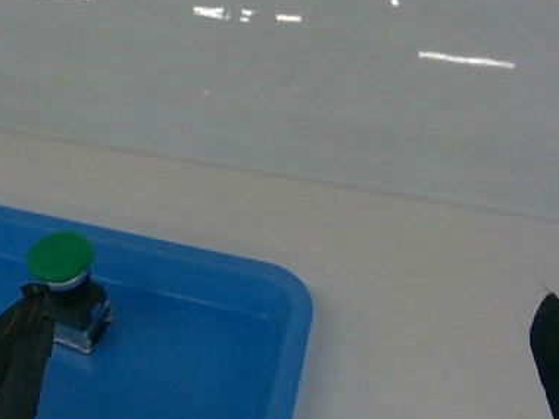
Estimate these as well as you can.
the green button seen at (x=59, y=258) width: 3.8 centimetres
